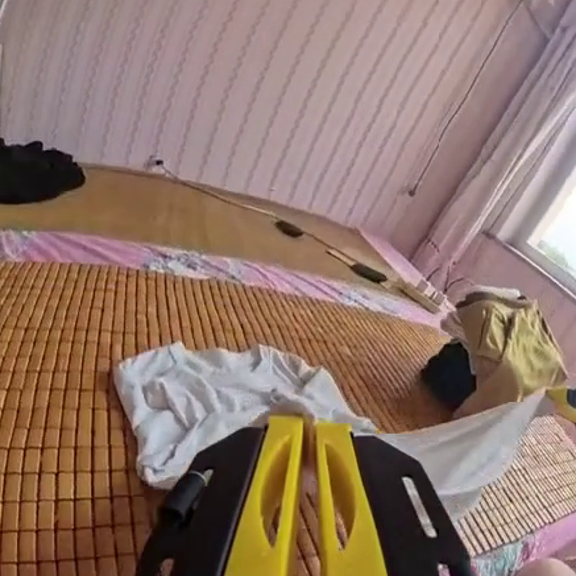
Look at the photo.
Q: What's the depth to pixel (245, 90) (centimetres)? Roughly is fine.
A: Around 201 cm.
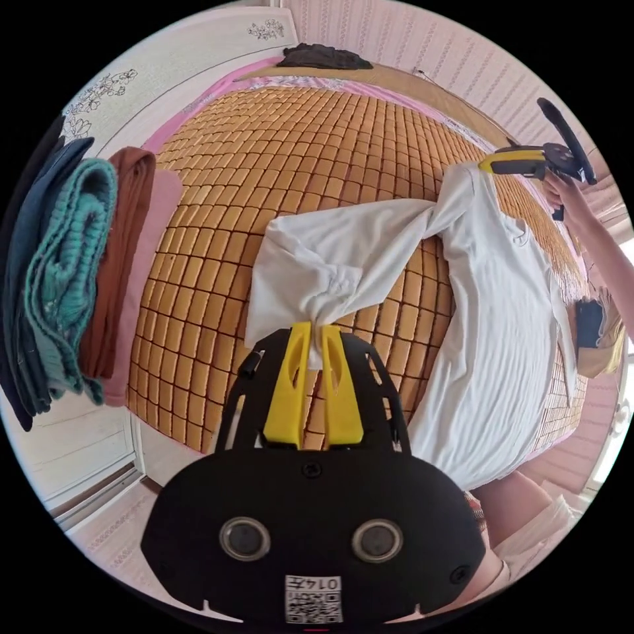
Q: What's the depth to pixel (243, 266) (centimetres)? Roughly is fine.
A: Around 22 cm.
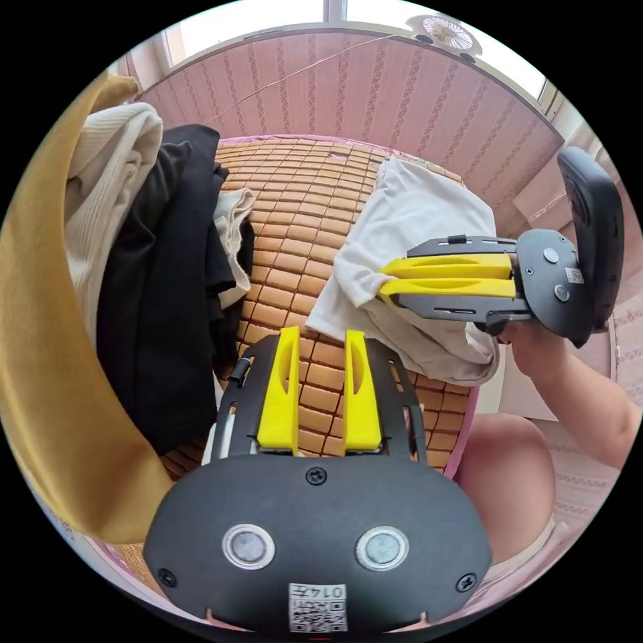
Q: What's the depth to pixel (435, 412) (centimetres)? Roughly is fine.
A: Around 19 cm.
